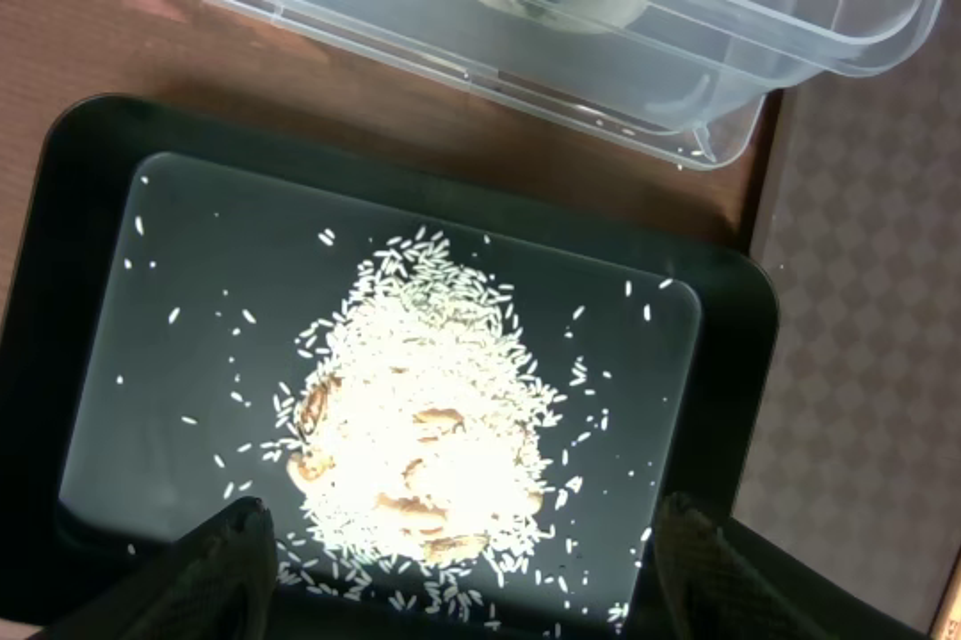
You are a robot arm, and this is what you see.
In the photo, the crumbs at (419,427) is found to the left of the gripper.
To bring the tool in line with the black tray at (47,356), nudge it left.
The lateral offset of the brown tray at (883,356) from the gripper fingertips is 193 millimeters right.
